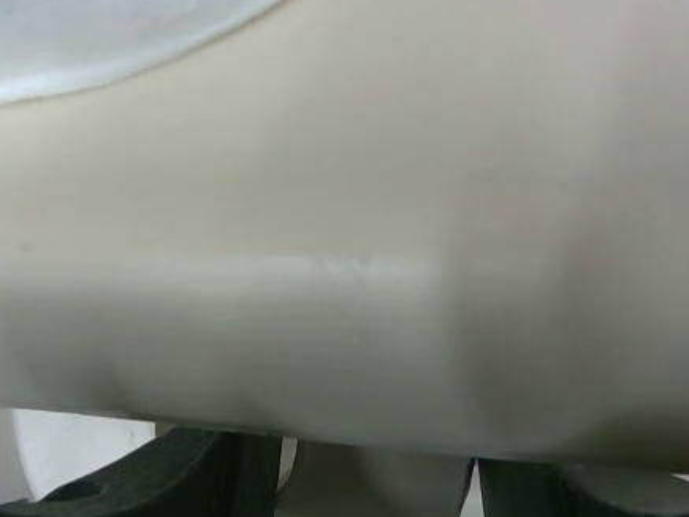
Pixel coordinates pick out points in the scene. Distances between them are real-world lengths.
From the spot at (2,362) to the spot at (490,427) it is 5.2 cm.
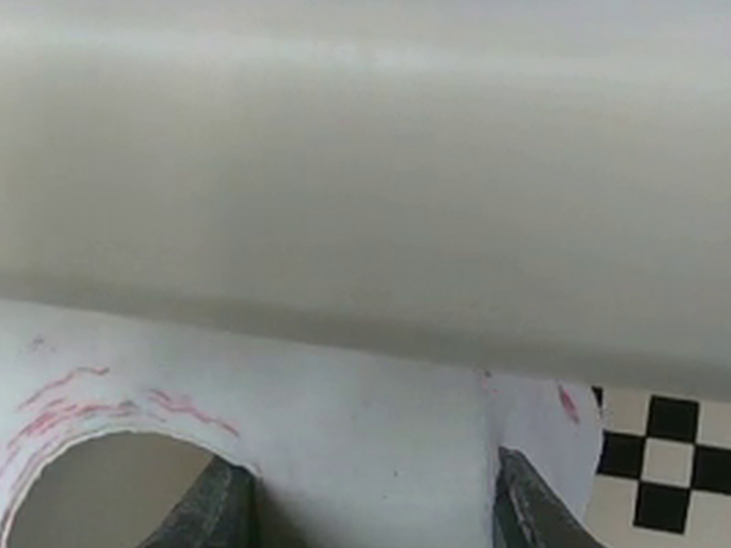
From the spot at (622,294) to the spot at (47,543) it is 9.8 cm.
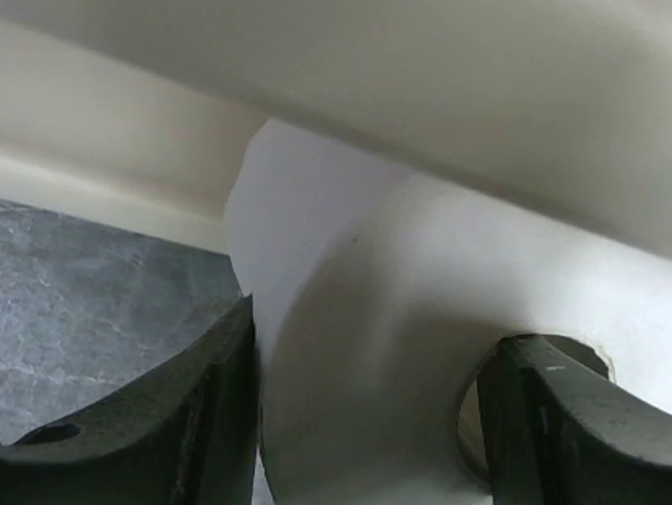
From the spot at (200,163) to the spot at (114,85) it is 3.9 cm.
